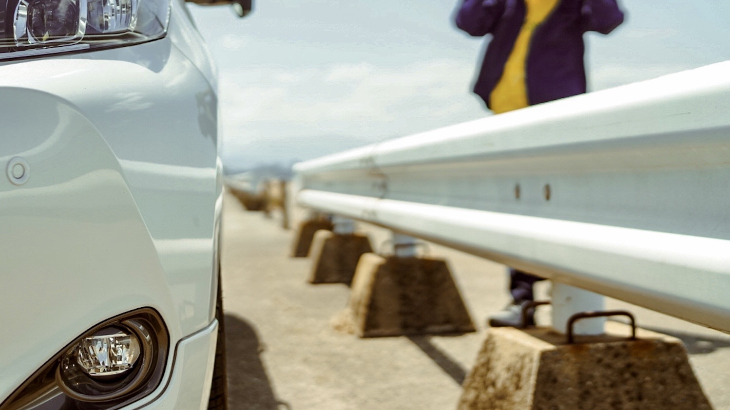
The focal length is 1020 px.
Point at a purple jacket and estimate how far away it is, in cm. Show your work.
Pixel: (547, 38)
Edges: (457, 27), (624, 18)
Size in the image = √((624 - 457)² + (27 - 18)²) = 167 px
Actual size ≈ 61.7 cm
Distance from the camera = focal length × actual size / size in the image = 1020 × 61.7 / 167 = 376.9 cm
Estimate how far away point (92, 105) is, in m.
1.684
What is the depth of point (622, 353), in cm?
228.3
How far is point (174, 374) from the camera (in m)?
1.774
